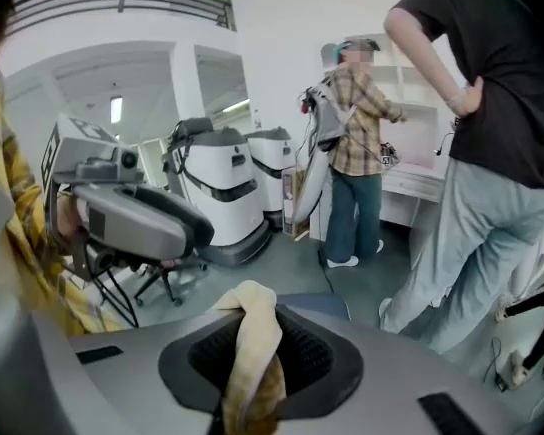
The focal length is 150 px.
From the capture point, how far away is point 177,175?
3.238 feet

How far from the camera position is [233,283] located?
112.6cm

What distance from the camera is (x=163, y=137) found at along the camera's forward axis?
473.2 cm

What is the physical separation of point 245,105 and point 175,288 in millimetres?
4725

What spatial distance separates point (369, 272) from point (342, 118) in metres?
1.077

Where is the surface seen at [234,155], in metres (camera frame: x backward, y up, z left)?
(-1.013, 0.441, 0.259)

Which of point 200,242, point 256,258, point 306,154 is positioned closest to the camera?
point 200,242

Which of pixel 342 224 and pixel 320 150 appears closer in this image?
pixel 320 150

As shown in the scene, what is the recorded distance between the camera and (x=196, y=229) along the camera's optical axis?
0.113m

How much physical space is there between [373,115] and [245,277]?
137.3 centimetres

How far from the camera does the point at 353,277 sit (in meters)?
1.026

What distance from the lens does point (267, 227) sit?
1.508 m

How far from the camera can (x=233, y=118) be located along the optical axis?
440.9 cm

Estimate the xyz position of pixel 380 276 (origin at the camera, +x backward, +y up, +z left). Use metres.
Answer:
(-0.986, -0.437, -0.847)

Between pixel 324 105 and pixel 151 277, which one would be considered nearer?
pixel 324 105

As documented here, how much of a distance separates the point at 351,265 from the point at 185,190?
4.627 ft

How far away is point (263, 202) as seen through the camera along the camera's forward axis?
160.0cm
